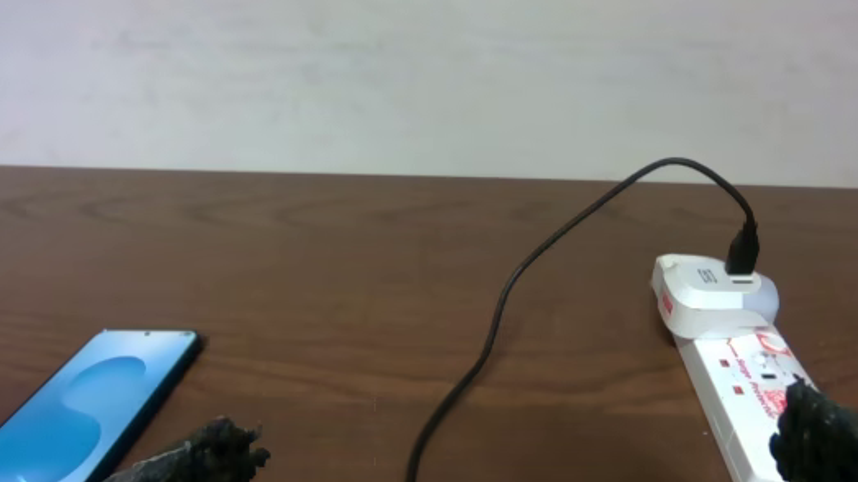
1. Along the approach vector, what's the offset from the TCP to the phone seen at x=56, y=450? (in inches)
Only counting the approach direction, the phone seen at x=56, y=450 is forward of the fingertip plane by 5.4 in.
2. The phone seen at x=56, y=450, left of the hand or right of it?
To reach the phone seen at x=56, y=450, the hand has to go left.
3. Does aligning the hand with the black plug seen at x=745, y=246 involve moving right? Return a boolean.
True
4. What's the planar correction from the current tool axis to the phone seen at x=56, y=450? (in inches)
The alignment correction needed for the phone seen at x=56, y=450 in the end effector's frame is 9.1 in left and 5.3 in down.
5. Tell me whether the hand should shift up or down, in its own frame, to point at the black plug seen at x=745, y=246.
In the gripper's own frame, the vertical direction toward the black plug seen at x=745, y=246 is down.
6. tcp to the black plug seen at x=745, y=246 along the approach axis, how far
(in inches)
The forward distance from the fingertips along the approach axis to the black plug seen at x=745, y=246 is 9.4 in.
